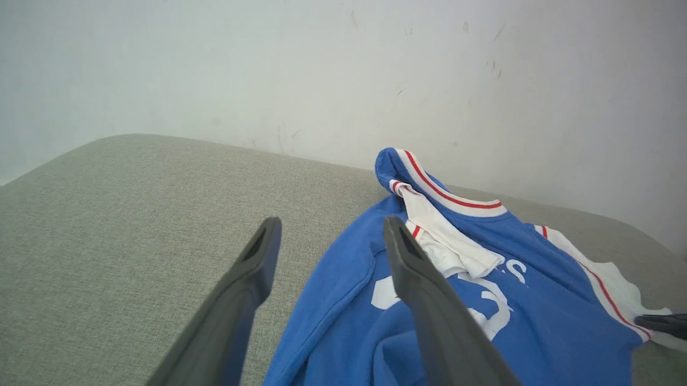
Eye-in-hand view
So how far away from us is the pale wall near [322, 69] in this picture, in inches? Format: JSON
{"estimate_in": 20.3}

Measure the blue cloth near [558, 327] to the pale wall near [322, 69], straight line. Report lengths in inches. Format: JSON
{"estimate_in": 20.0}

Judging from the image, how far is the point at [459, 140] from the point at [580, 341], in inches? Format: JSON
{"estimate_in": 17.4}

